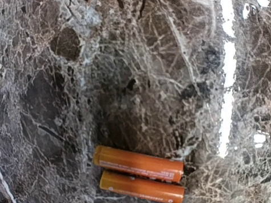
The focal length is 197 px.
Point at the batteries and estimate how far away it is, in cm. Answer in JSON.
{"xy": [138, 163], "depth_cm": 8.8}
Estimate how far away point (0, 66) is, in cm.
10.1
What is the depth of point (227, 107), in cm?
8.1
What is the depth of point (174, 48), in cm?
7.9
